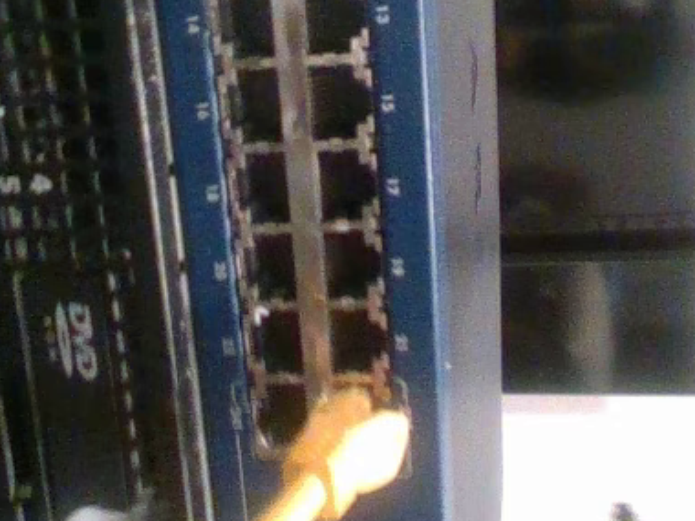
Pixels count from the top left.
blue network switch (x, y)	419,282
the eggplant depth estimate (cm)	not in frame
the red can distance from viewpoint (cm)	not in the image
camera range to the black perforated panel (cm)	18
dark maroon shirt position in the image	no dark maroon shirt visible
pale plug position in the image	350,456
